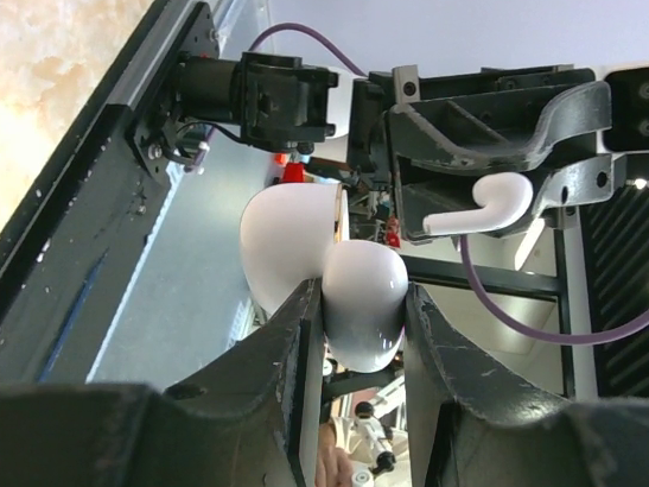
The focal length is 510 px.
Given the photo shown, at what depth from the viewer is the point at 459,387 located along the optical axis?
7.5 centimetres

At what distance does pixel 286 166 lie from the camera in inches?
39.90

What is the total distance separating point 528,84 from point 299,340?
0.18 metres

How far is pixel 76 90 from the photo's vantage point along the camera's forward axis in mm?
372

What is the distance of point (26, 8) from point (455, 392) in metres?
0.35

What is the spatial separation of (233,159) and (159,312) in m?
0.26

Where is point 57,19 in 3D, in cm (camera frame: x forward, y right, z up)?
(34.0, -17.3, 14.6)

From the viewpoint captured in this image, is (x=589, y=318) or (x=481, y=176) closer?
(x=481, y=176)

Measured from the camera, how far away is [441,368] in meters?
0.08

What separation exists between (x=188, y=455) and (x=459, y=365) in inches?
2.05

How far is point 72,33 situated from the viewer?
1.175ft

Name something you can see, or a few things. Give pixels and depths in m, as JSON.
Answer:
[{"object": "white charging case", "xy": [367, 282], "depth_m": 0.125}, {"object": "lid", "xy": [282, 242], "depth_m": 0.137}]

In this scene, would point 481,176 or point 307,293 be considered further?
point 481,176

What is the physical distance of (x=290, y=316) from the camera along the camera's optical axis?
11.3cm

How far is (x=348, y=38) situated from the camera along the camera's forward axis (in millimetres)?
795

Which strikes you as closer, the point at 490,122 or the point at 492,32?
the point at 490,122

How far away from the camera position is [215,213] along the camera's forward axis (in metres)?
0.69

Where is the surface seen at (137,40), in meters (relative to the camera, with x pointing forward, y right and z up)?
(0.439, -0.158, 0.172)
